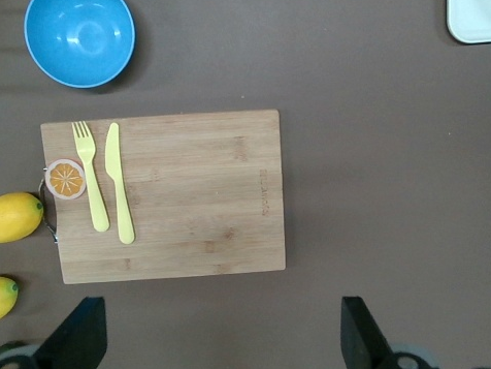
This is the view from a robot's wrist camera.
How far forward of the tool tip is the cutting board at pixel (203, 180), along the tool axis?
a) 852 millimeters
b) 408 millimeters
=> b
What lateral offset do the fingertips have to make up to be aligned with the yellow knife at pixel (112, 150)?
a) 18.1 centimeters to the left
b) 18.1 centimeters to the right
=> a
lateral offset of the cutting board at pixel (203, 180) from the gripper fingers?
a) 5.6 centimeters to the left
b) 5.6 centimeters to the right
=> a
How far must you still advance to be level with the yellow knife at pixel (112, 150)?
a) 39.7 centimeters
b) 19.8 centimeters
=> a
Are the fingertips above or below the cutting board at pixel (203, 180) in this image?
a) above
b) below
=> b
